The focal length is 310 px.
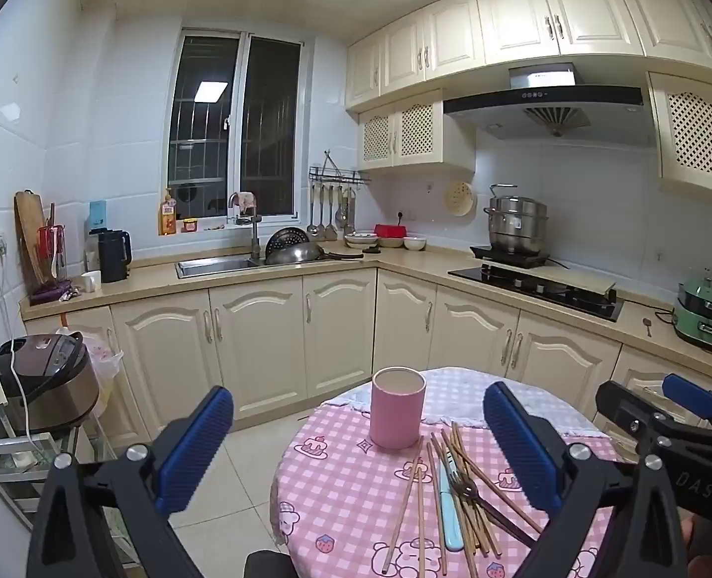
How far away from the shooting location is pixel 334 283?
1.479 meters

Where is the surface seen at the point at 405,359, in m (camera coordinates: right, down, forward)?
(0.255, 0.362, 1.528)

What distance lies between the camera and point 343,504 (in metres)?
0.321

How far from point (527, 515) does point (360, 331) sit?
1.393 metres

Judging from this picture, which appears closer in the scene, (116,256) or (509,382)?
(509,382)

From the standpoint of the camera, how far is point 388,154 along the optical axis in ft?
5.858

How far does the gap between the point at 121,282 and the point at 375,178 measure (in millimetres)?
1775

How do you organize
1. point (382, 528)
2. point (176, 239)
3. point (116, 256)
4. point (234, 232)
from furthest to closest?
point (234, 232) → point (176, 239) → point (116, 256) → point (382, 528)

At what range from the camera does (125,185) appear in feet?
3.968

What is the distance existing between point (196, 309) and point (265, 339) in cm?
35.2

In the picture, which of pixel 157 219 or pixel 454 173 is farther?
pixel 454 173

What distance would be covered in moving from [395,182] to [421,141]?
0.644 metres

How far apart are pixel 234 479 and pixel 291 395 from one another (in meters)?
0.547

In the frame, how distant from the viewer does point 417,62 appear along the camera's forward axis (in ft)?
4.283

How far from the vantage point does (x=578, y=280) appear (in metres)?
0.981

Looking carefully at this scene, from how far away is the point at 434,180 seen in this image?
6.214ft

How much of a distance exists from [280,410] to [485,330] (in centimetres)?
106.6

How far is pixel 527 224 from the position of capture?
1128mm

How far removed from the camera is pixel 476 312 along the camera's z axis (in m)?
1.142

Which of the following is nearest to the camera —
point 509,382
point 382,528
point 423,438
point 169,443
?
point 169,443

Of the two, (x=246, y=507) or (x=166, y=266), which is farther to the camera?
(x=166, y=266)

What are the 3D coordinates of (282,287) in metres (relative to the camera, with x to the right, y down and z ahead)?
(-0.321, -0.009, 1.322)

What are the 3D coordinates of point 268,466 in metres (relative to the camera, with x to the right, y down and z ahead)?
(-0.383, 0.773, 1.139)
